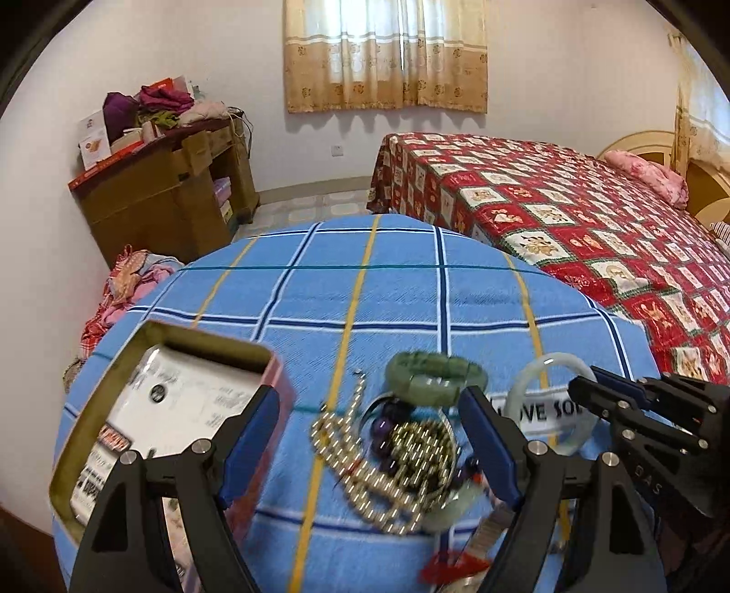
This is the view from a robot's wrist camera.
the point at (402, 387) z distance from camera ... 16.1 centimeters
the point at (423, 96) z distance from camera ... 149.3 centimeters
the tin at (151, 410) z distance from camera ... 17.2 centimeters
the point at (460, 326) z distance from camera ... 22.6 centimeters
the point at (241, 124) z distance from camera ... 146.9 centimeters
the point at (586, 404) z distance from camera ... 12.8 centimeters
